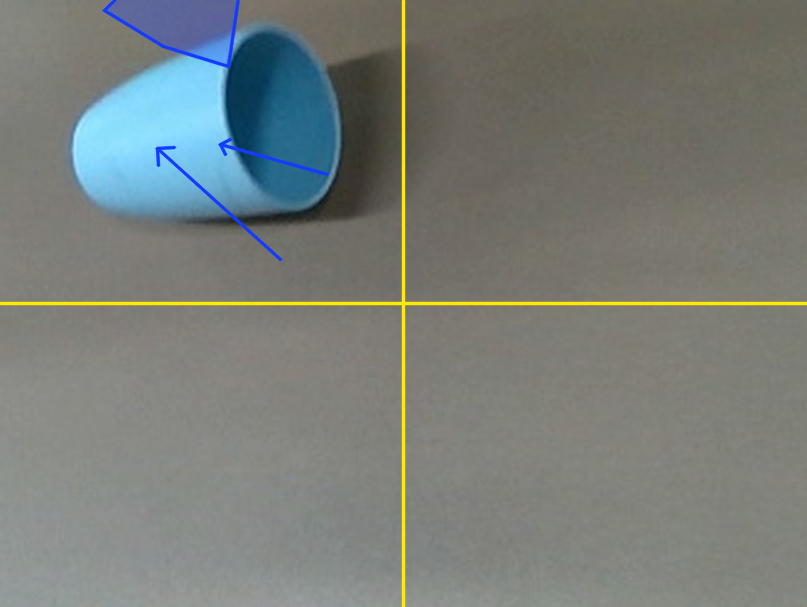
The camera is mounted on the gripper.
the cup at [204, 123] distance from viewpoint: 37 cm
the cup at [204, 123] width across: 7 cm
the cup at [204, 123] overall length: 12 cm
